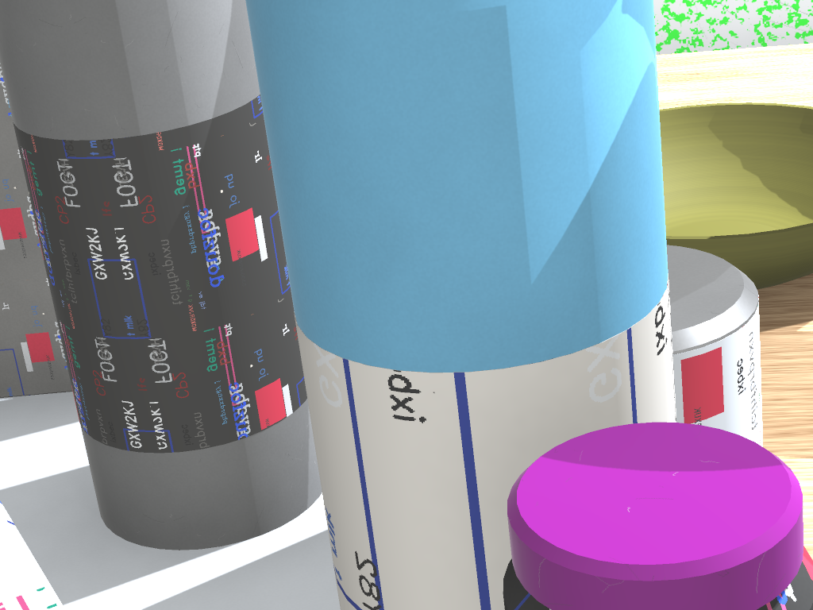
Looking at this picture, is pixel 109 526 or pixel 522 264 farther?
pixel 109 526

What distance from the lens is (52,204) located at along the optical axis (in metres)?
0.551

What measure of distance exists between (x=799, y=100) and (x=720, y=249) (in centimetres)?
31.7

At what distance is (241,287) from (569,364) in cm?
22.7

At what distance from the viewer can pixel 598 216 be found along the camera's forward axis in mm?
346

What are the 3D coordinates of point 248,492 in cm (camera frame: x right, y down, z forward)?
(-5.6, 6.7, 58.9)

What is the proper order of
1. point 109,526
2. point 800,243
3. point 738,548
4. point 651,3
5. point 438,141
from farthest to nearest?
point 800,243, point 109,526, point 651,3, point 438,141, point 738,548

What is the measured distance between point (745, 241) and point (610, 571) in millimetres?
409

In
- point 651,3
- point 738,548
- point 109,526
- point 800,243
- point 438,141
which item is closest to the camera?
point 738,548

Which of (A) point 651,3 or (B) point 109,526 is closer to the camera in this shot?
(A) point 651,3

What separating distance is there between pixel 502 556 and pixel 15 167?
1.230ft

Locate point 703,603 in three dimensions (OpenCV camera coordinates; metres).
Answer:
(0.052, 0.052, 0.291)

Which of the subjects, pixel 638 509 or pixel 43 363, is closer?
pixel 638 509

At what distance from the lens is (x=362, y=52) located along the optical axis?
327 millimetres

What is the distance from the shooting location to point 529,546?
11.93 inches

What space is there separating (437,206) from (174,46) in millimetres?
211

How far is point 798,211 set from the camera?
79.8cm

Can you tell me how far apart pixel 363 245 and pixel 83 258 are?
22.8 cm

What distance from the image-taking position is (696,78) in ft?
3.378

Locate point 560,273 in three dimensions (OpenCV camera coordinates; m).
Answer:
(0.032, -0.007, 0.346)

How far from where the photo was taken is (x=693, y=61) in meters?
1.062

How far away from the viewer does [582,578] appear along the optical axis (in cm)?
29.4

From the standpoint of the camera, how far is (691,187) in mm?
828
